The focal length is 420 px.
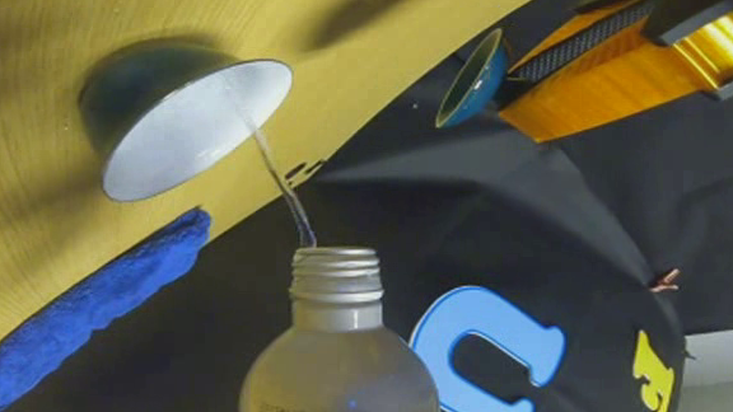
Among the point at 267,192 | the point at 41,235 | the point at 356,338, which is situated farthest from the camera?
the point at 267,192

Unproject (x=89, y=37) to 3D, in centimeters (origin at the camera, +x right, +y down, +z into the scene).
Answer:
(-9.9, -7.8, 11.4)

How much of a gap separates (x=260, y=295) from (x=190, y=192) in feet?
0.80

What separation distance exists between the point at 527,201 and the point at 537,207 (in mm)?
22

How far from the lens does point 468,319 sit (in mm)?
606

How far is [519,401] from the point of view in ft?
1.89

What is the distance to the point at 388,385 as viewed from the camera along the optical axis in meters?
0.11

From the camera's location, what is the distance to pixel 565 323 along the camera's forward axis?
0.63 metres

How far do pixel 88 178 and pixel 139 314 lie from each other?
1.149 ft

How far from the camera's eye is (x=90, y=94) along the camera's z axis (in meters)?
0.13

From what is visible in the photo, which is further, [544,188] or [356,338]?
[544,188]

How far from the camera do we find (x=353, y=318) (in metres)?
0.12

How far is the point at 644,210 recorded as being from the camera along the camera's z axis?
2.093ft

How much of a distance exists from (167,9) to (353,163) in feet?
1.75

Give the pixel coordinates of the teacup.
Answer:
(185,122)

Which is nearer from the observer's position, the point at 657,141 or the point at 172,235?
the point at 172,235

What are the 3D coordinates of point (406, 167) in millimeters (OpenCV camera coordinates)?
(66, -73, 664)

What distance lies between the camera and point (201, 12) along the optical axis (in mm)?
154
